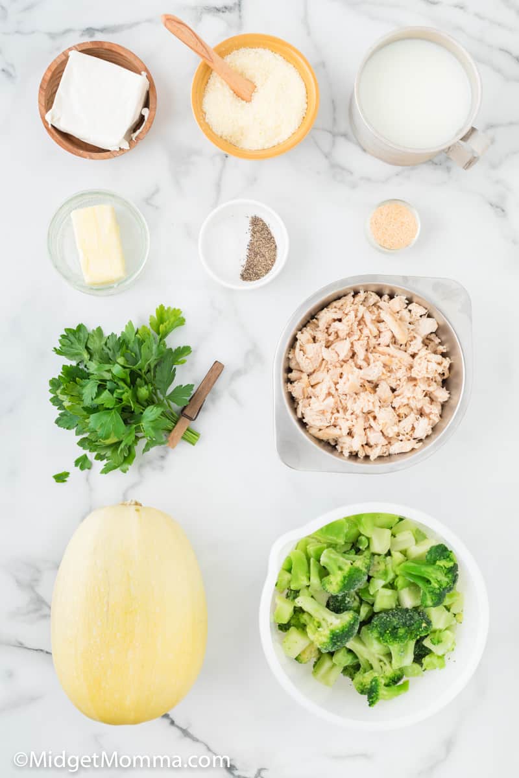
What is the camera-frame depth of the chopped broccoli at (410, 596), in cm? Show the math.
Edge pixels: (410, 583), (410, 608)
Real size across the line of sight ≈ 2.1 cm
Apparent size = 608 - 583 = 25 px
Focal length ≈ 1020 px
Depth = focal length × real size / apparent size = 1020 × 2.1 / 25 = 85.7 cm
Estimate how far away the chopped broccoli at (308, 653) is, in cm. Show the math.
Edge pixels: (315, 646), (299, 663)
Real size across the line of sight ≈ 2.0 cm
Apparent size = √((315 - 299)² + (663 - 646)²) = 23 px
Depth = focal length × real size / apparent size = 1020 × 2.0 / 23 = 88.7 cm
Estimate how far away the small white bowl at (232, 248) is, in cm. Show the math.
Edge pixels: (197, 244), (289, 244)
Real size across the line of sight ≈ 8.2 cm
Apparent size = 289 - 197 = 92 px
Depth = focal length × real size / apparent size = 1020 × 8.2 / 92 = 90.9 cm
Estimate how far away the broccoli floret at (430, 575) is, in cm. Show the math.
Edge pixels: (457, 562), (420, 603)
Real size across the line of sight ≈ 4.5 cm
Apparent size = √((457 - 420)² + (603 - 562)²) = 55 px
Depth = focal length × real size / apparent size = 1020 × 4.5 / 55 = 83.5 cm
